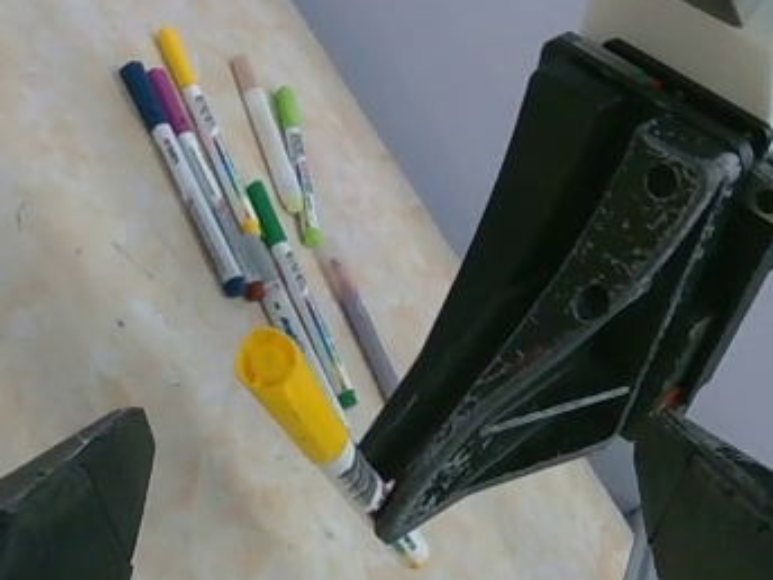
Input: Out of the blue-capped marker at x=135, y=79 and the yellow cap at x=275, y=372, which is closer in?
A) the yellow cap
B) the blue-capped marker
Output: A) the yellow cap
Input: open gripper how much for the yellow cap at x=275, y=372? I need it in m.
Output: 0.011m
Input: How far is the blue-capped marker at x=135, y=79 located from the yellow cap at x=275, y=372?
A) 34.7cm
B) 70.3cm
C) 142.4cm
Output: A) 34.7cm
